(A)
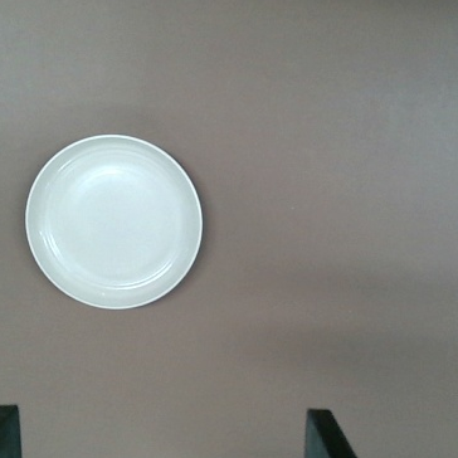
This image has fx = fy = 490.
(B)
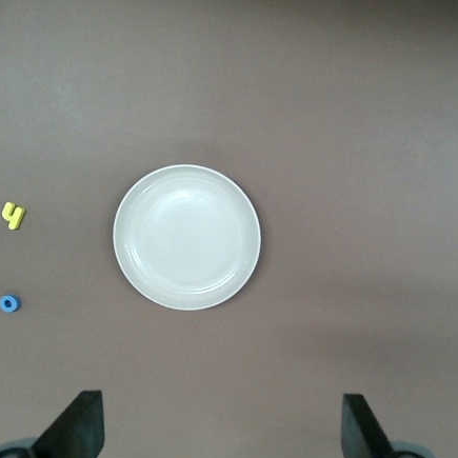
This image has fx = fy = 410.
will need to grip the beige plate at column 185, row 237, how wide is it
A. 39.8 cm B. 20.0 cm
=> B
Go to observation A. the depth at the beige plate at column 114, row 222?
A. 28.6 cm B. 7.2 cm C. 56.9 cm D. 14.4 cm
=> C
